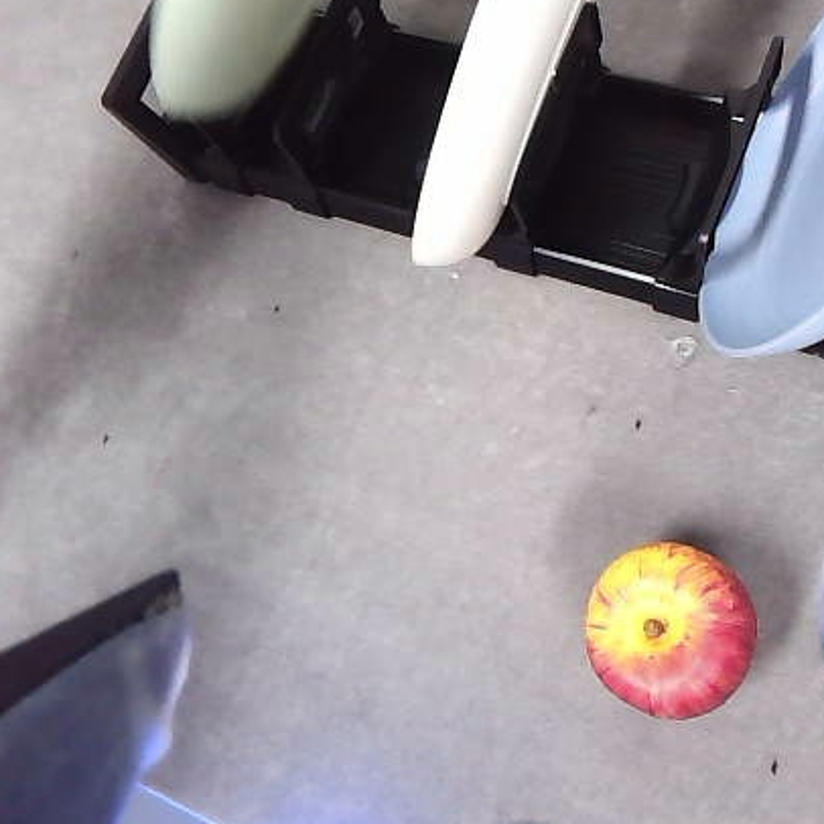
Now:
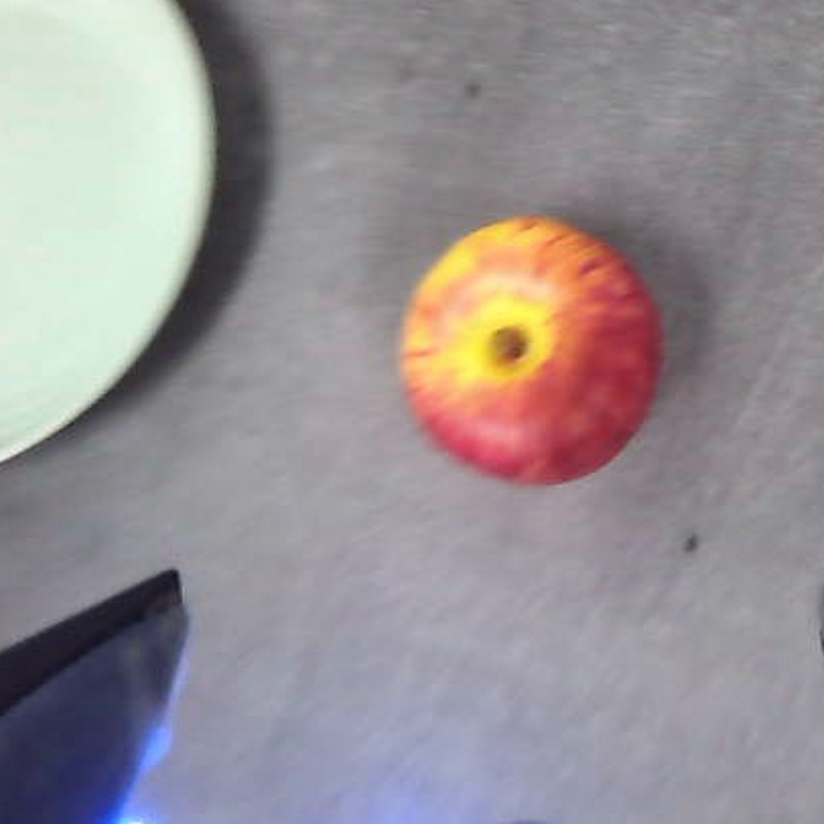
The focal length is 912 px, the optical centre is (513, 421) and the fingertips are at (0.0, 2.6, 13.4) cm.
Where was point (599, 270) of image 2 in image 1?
[717, 590]
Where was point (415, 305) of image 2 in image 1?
[595, 592]
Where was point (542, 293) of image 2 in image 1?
[678, 600]
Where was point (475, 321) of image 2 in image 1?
[634, 612]
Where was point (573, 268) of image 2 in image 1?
[699, 587]
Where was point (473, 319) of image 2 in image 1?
[633, 610]
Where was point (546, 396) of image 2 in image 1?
[677, 667]
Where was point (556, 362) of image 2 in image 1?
[684, 646]
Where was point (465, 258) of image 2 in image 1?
[630, 568]
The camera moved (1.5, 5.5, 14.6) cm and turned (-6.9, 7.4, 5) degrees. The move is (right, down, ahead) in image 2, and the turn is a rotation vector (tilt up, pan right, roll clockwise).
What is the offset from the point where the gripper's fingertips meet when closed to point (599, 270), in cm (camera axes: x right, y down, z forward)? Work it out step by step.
Same point in image 1: (717, 590)
Lens distortion: small
With the camera's turn undone = (717, 590) rotated by (6.9, -7.4, -5) degrees = (603, 463)
Parallax in y = 463 - 270 = 193 px
Pixels from centre = 463 - 421 = 42 px
Depth = (focal length × move down - pixels from centre × move ahead) / parallax = (912 × 5.5 - 42 × 14.6) / 193 = (5016 - 613.2) / 193 = 4402.8 / 193 = 22.8 cm
Right of the camera = (x - centre x) × depth / focal length = (599 - 513) × 22.8 / 912 = 2.1 cm
Down from the camera = (y - centre y) × depth / focal length = (270 - 421) × 22.8 / 912 = -3.8 cm
Offset = (right, down, depth) - fingertips = (2.1, -3.8, 22.8) - (0.0, 2.6, 13.4) = (2.1, -6.4, 9.4) cm
If I closed now, would that point be between the fingertips? no
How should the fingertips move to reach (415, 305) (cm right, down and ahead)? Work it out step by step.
Same point in image 1: (595, 592)
Lens distortion: small
With the camera's turn undone = (595, 592) rotated by (6.9, -7.4, -5) degrees = (486, 477)
Parallax in y = 477 - 305 = 172 px
Pixels from centre = 477 - 421 = 56 px
Depth = (focal length × move down - pixels from centre × move ahead) / parallax = (912 × 5.5 - 56 × 14.6) / 172 = (5016 - 817.6) / 172 = 4198.4 / 172 = 24.4 cm
Right of the camera = (x - centre x) × depth / focal length = (415 - 513) × 24.4 / 912 = -2.6 cm
Down from the camera = (y - centre y) × depth / focal length = (305 - 421) × 24.4 / 912 = -3.1 cm
Offset = (right, down, depth) - fingertips = (-2.6, -3.1, 24.4) - (0.0, 2.6, 13.4) = (-2.6, -5.7, 11.0) cm
If I closed now, would that point be between the fingertips? no
